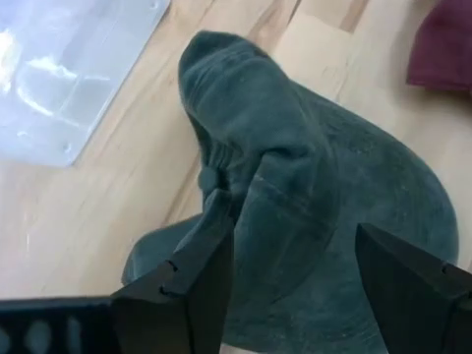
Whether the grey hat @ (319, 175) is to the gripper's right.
yes
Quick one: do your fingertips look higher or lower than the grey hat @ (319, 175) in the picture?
lower
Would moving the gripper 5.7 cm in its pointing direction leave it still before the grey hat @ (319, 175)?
no
